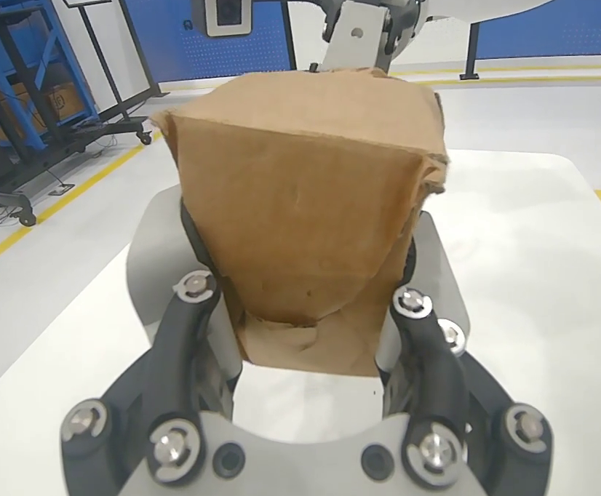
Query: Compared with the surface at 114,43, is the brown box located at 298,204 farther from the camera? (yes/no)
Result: No.
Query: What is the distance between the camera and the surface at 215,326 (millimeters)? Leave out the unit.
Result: 88
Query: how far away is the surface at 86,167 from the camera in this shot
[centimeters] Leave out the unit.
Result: 223.1
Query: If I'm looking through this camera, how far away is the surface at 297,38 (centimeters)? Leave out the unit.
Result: 267.9
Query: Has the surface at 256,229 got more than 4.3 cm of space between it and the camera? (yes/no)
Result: Yes.
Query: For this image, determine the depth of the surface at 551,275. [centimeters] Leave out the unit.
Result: 34.3
